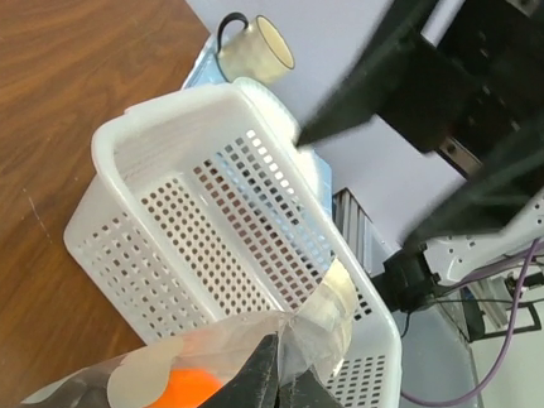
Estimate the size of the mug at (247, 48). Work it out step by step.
Real span ~ 10.9 cm
Endpoints: (218, 45), (291, 53)
Span in the image = sqrt((291 - 218)**2 + (53 - 45)**2) = 73 px
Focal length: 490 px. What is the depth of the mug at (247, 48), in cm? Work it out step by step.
Distance from the camera = focal length * real span / span in the image = 490 * 10.9 / 73 = 73.2 cm
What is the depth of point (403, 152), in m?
0.929
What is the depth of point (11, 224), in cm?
34.2
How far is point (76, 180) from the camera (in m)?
0.409
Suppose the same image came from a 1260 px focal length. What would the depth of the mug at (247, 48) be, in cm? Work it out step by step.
Distance from the camera = focal length * real span / span in the image = 1260 * 10.9 / 73 = 188.1 cm
